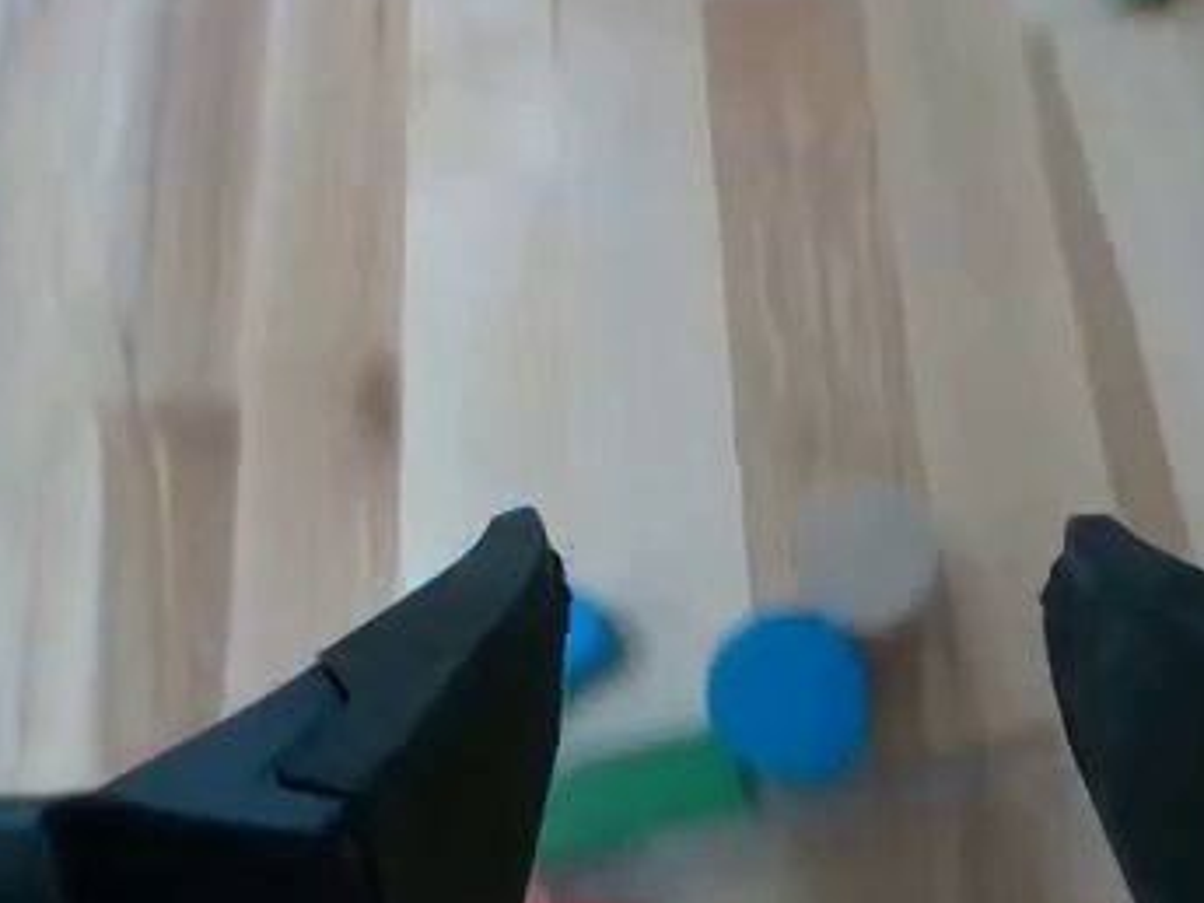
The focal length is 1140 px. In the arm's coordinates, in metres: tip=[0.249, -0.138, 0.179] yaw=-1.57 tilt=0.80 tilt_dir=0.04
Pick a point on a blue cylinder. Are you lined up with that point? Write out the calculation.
Blue cylinder: at (789, 691)
Going straight down, the gripper lands at: (785, 738)
Gap right in the picture ~ 0.001 m
Gap up in the picture ~ 0.008 m
Picture right, in the arm's axes = (cos(yaw), sin(yaw)) = (cos(-1.57), sin(-1.57)) = (0.001, -1.000)
Picture up, in the arm's axes = (-sin(yaw), cos(yaw)) = (1.000, 0.001)
Move = gap right * picture right + gap up * picture up = 0.001 * (0.001, -1.000) + 0.008 * (1.000, 0.001) = (0.008, -0.001) m
New position = tip + move = (0.249, -0.138) + (0.008, -0.001) = (0.257, -0.139) m
Distance to move = sqrt(0.008**2 + (-0.001)**2) = 0.008 m
Lined up (within 0.02 m)? 0.008 < 0.02, so yes
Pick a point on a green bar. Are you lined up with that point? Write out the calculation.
Green bar: at (631, 785)
Going straight down, the gripper lands at: (785, 738)
Gap right in the picture ~ -0.032 m
Gap up in the picture ~ -0.003 m
Picture right, in the arm's axes = (cos(yaw), sin(yaw)) = (cos(-1.57), sin(-1.57)) = (0.001, -1.000)
Picture up, in the arm's axes = (-sin(yaw), cos(yaw)) = (1.000, 0.001)
Move = gap right * picture right + gap up * picture up = -0.032 * (0.001, -1.000) + (-0.003) * (1.000, 0.001) = (-0.003, 0.032) m
New position = tip + move = (0.249, -0.138) + (-0.003, 0.032) = (0.246, -0.106) m
Distance to move = sqrt((-0.003)**2 + 0.032**2) = 0.032 m
Lined up (within 0.02 m)? 0.032 >= 0.02, so no
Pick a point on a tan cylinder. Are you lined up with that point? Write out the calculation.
Tan cylinder: at (869, 561)
Going straight down, the gripper lands at: (785, 738)
Gap right in the picture ~ 0.017 m
Gap up in the picture ~ 0.032 m
Picture right, in the arm's axes = (cos(yaw), sin(yaw)) = (cos(-1.57), sin(-1.57)) = (0.001, -1.000)
Picture up, in the arm's axes = (-sin(yaw), cos(yaw)) = (1.000, 0.001)
Move = gap right * picture right + gap up * picture up = 0.017 * (0.001, -1.000) + 0.032 * (1.000, 0.001) = (0.032, -0.017) m
New position = tip + move = (0.249, -0.138) + (0.032, -0.017) = (0.281, -0.155) m
Distance to move = sqrt(0.032**2 + (-0.017)**2) = 0.036 m
Lined up (within 0.02 m)? 0.036 >= 0.02, so no
